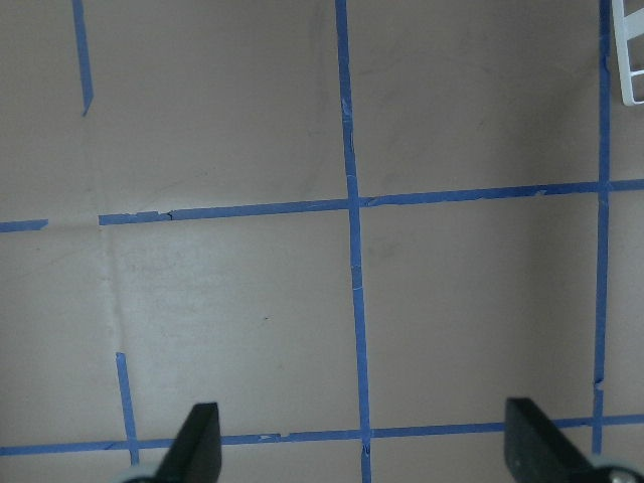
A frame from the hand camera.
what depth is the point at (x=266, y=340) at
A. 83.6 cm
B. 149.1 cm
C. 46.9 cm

C. 46.9 cm

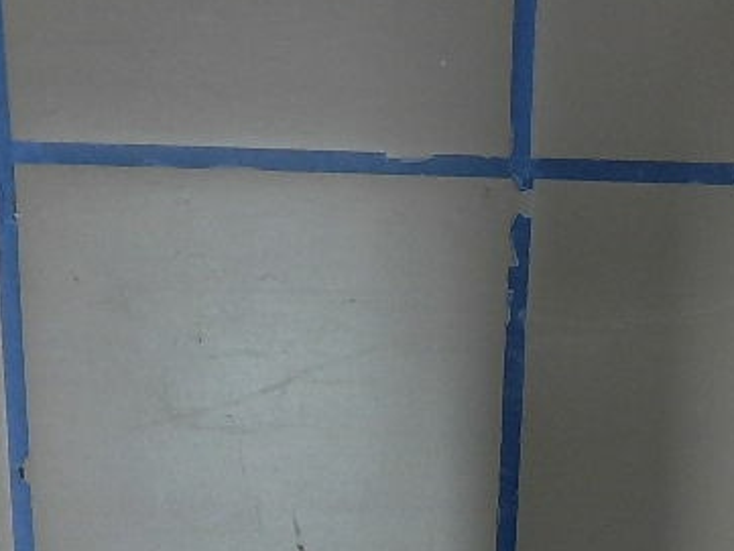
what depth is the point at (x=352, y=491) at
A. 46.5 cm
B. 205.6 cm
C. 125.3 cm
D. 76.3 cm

A. 46.5 cm

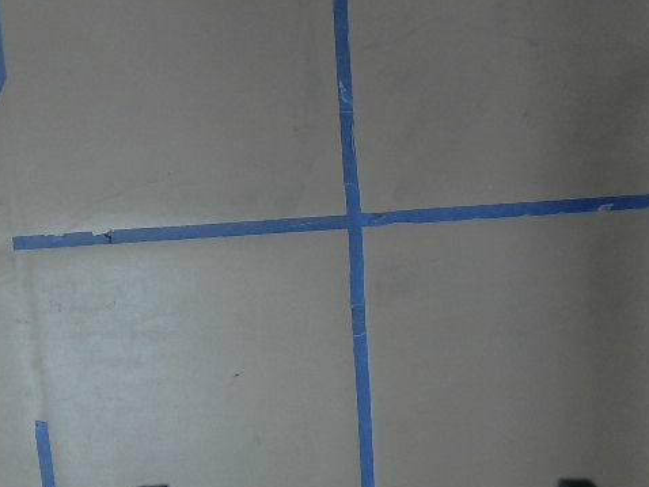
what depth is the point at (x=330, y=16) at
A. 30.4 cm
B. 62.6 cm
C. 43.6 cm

C. 43.6 cm

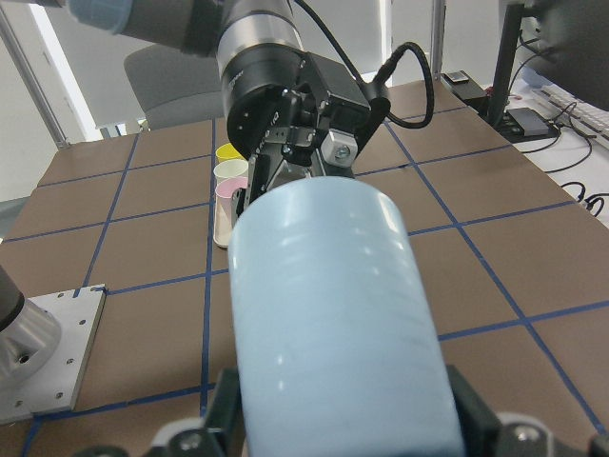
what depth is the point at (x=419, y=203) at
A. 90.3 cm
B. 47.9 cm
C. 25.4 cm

A. 90.3 cm

